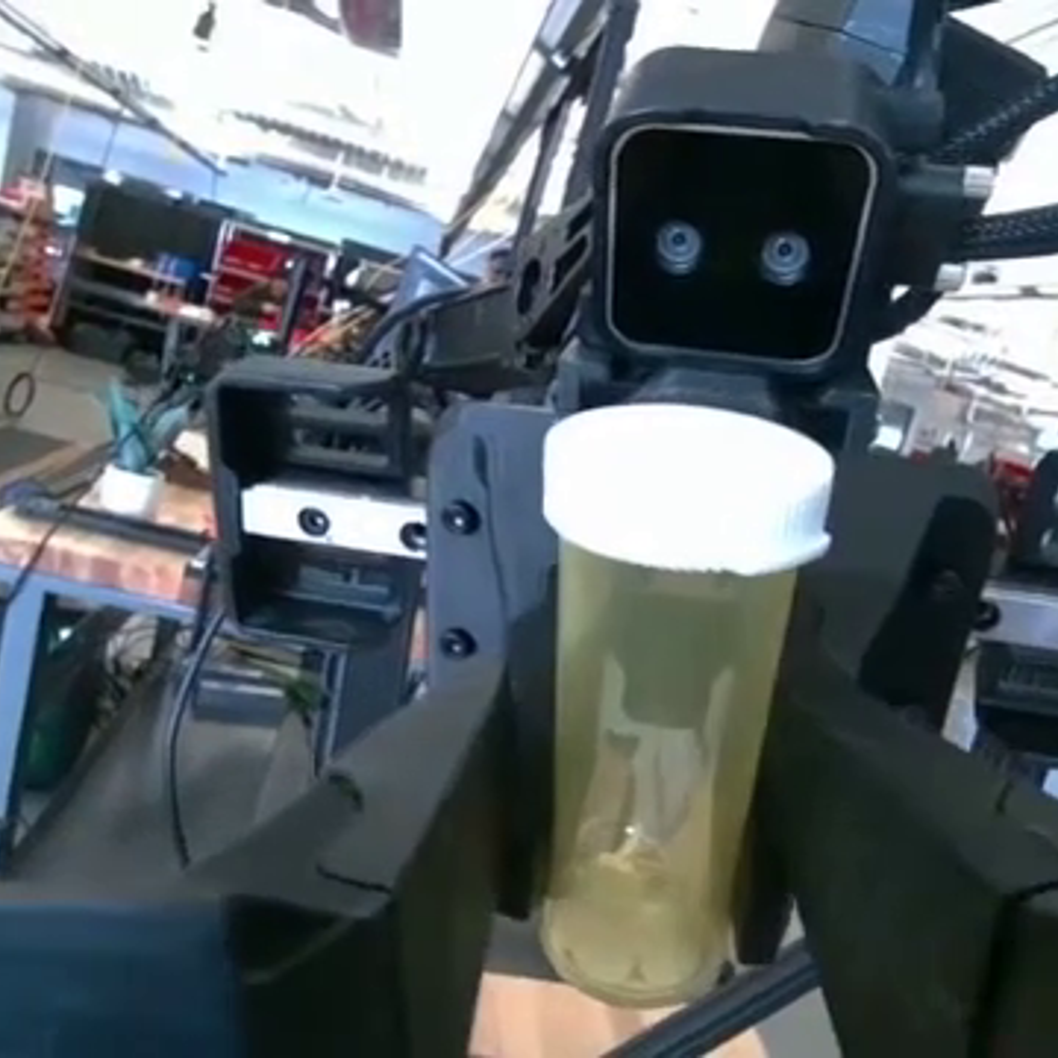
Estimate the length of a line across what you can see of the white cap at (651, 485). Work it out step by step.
Real span ≈ 2.7 cm
Opposite edges: (545, 477), (826, 500)
Apparent span = √((826 - 545)² + (500 - 477)²) = 282 px
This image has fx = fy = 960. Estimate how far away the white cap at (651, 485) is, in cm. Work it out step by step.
Distance from the camera = focal length × real span / apparent span = 960 × 2.7 / 282 = 9.2 cm
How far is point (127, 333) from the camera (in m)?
4.86
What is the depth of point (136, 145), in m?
4.71
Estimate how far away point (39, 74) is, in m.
4.61
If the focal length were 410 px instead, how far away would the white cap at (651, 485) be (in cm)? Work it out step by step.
Distance from the camera = focal length × real span / apparent span = 410 × 2.7 / 282 = 3.9 cm
